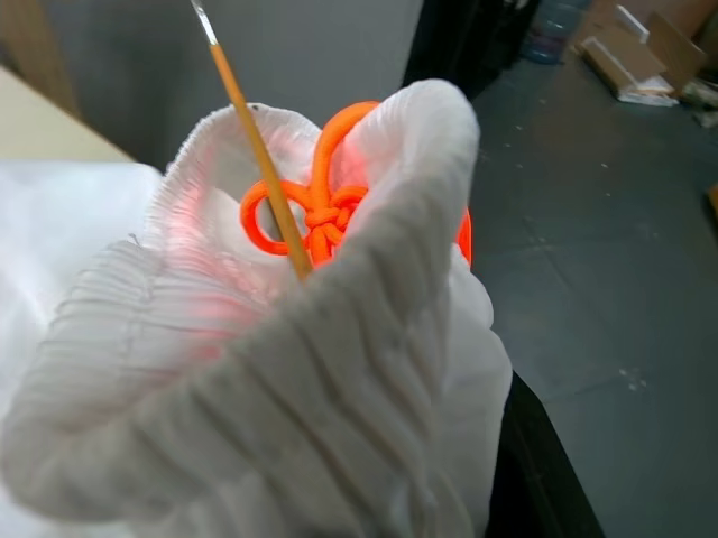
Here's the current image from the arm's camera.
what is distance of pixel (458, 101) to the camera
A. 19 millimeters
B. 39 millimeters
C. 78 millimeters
C

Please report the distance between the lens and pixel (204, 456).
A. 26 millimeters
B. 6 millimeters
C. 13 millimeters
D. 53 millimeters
D

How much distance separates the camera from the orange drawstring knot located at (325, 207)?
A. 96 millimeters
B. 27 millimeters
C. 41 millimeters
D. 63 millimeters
A

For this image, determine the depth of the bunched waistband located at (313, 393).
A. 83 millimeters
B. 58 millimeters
B

